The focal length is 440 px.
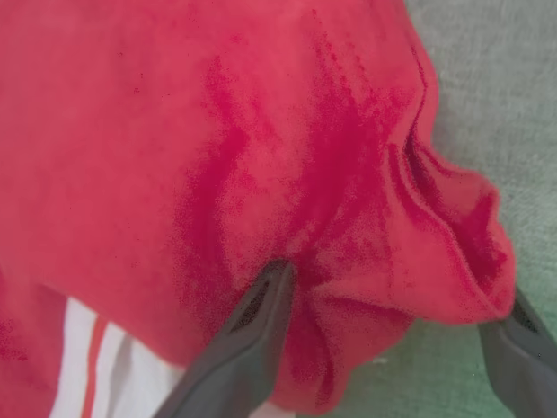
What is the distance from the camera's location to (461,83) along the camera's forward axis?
0.366 feet

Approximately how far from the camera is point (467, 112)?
111 millimetres

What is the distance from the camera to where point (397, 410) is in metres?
0.114

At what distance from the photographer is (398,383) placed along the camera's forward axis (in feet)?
0.374

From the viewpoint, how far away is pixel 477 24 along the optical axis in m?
0.111

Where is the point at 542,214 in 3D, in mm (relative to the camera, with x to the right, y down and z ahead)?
(67, 2, 102)

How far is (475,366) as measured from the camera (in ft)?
0.351

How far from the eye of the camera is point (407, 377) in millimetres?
113

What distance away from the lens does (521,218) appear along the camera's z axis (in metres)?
0.104

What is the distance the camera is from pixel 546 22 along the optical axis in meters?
0.105
